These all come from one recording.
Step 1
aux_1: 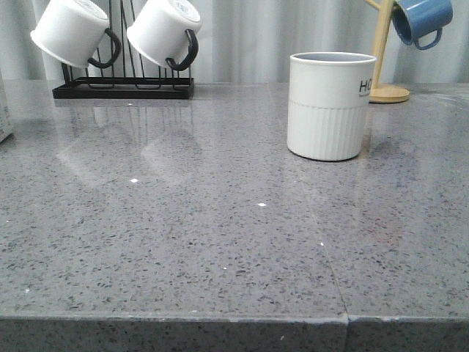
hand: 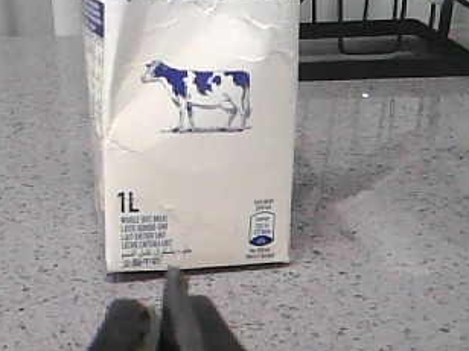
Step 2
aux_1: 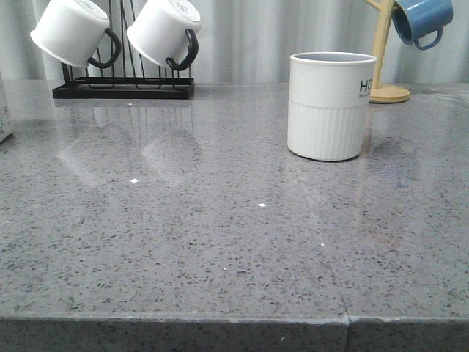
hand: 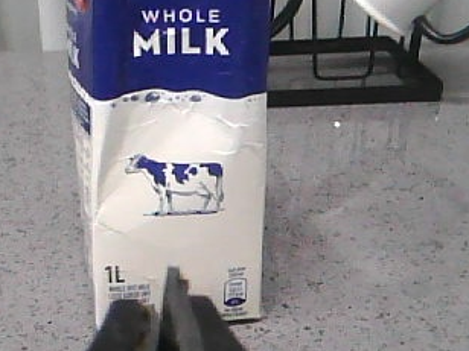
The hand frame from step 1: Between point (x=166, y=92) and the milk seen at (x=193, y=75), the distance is 1.1 cm.
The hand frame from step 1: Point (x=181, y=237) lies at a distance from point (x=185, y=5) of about 8.9 cm.
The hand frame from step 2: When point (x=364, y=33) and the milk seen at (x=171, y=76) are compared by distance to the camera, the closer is the milk seen at (x=171, y=76).
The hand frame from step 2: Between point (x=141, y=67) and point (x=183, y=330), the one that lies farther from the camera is point (x=141, y=67).
